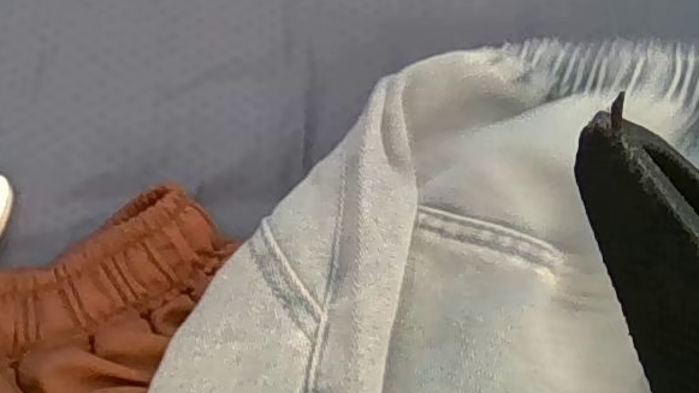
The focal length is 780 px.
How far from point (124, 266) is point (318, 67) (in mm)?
173

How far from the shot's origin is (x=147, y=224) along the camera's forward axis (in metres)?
0.343

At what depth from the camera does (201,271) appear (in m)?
0.347

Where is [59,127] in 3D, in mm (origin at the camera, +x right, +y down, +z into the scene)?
(-150, -35, 389)

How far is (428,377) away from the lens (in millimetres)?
304

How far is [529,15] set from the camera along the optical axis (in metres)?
0.507

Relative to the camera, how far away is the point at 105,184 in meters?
0.380

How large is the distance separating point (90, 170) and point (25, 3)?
118mm

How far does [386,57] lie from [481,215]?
0.160 m

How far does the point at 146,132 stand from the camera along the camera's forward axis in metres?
0.401

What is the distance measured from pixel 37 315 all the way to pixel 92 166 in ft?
0.308

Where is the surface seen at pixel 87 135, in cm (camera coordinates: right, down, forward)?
(-13.6, -3.2, 39.1)

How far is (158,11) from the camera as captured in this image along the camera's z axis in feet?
1.440

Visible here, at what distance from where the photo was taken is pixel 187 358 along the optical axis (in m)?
0.283

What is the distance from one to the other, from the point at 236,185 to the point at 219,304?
4.52 inches

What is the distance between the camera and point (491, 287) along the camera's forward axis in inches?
12.79

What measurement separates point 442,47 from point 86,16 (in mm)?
210

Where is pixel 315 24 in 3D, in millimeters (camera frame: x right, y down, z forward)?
(-21, -102, 463)
